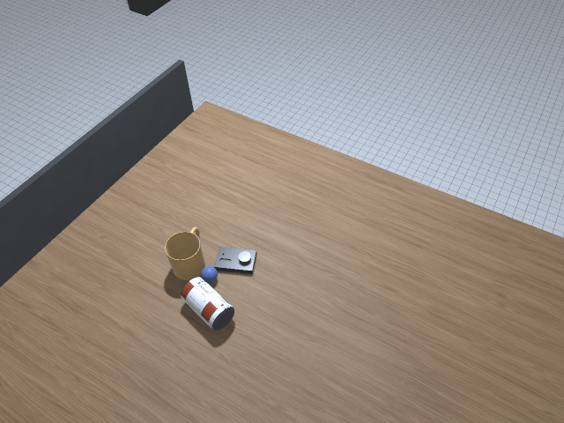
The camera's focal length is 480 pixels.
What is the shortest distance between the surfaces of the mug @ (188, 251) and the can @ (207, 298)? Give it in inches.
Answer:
Approximately 1.2 inches.
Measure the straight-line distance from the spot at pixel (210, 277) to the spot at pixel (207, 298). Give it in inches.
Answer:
Approximately 3.3 inches.
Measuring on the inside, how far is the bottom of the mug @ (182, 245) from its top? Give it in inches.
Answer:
Approximately 3.5 inches.
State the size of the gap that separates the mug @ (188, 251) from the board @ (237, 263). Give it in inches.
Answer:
Approximately 1.0 inches.
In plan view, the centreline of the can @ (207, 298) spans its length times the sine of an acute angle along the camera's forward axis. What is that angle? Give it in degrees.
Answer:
Approximately 45°.
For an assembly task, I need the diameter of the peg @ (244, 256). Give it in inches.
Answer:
Approximately 1.2 inches.
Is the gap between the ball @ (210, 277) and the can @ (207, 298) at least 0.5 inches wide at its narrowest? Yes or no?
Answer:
No.
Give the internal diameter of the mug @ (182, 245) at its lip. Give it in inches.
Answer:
Approximately 3.2 inches.
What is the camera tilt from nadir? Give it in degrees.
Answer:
Approximately 39°.
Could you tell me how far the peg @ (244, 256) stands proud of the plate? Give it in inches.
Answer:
Approximately 0.5 inches.
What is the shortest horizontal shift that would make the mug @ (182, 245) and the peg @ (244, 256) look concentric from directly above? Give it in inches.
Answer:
Approximately 5.6 inches.
